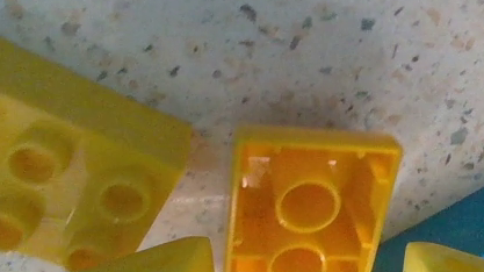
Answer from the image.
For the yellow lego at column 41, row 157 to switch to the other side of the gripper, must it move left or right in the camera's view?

right

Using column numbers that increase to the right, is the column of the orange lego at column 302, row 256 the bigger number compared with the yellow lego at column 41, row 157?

yes

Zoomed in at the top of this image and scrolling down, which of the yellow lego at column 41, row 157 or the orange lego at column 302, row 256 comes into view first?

the yellow lego

